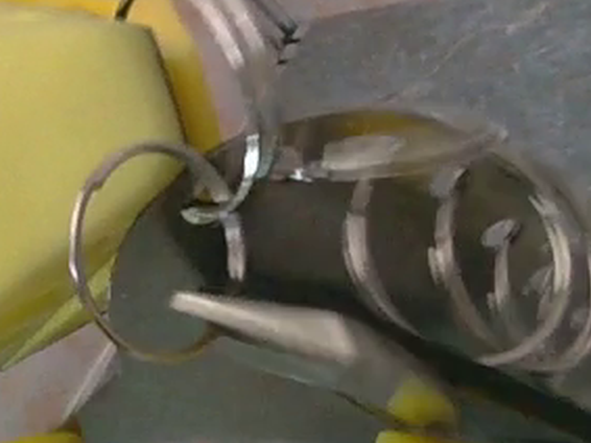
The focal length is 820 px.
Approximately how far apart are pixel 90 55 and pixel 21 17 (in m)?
0.01

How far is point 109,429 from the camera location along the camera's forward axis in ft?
2.19

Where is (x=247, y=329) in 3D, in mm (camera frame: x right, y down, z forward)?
(-4, 9, 72)

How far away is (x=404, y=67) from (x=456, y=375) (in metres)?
0.64

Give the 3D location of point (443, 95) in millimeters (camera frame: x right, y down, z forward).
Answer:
(114, -98, 638)

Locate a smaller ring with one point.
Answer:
(99, 243)

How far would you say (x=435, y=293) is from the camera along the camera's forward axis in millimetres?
74

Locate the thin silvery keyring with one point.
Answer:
(216, 34)

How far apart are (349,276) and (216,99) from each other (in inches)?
0.78

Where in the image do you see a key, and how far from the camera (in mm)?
(303,333), 71 mm

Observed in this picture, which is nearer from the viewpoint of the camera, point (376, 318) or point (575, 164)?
point (376, 318)

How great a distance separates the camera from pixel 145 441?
62.9 cm

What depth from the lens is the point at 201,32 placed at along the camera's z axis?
0.243 feet

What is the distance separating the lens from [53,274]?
76 mm

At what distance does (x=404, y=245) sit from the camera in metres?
0.07

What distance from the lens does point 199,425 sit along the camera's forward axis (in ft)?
1.97

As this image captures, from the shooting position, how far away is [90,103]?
0.07 m

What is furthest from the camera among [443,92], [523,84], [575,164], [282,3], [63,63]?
[282,3]

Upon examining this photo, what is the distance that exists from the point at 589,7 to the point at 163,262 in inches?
22.80

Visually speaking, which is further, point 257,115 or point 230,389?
point 230,389
